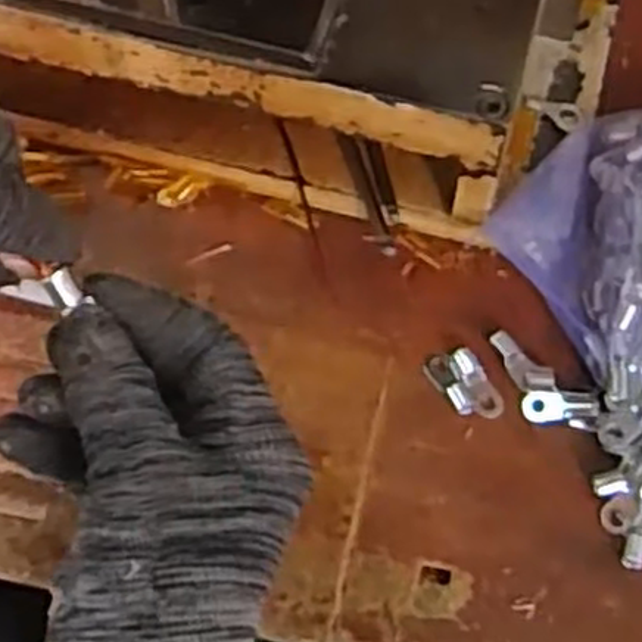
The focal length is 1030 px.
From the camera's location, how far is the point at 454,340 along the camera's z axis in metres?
0.42

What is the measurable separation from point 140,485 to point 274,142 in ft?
0.71

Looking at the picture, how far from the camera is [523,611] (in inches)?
14.57

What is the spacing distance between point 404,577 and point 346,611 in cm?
2.4

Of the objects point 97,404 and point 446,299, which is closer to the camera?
point 97,404

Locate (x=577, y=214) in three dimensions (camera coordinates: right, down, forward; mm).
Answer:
(108, -45, 430)

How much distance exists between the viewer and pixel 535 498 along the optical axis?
38.8 centimetres

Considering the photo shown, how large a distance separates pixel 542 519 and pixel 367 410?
0.258 feet

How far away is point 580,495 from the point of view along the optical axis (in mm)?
388

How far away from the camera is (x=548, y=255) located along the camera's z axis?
0.42 metres

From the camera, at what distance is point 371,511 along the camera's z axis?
0.39m

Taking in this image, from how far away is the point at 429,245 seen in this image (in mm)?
441

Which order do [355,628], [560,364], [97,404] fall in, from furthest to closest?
[560,364] > [355,628] > [97,404]

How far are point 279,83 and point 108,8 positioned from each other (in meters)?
0.07

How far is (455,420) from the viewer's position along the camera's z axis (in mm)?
403

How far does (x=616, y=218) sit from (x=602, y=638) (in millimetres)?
160

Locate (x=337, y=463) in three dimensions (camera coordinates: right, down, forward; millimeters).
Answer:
(7, 54, 396)

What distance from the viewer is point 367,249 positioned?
1.446ft

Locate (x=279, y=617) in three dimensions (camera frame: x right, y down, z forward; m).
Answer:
(-0.015, 0.106, 0.372)

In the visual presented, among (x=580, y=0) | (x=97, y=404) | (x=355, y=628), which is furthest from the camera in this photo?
(x=580, y=0)

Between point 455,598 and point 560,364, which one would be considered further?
point 560,364

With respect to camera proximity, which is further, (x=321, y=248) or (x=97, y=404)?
(x=321, y=248)

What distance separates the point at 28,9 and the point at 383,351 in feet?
0.62
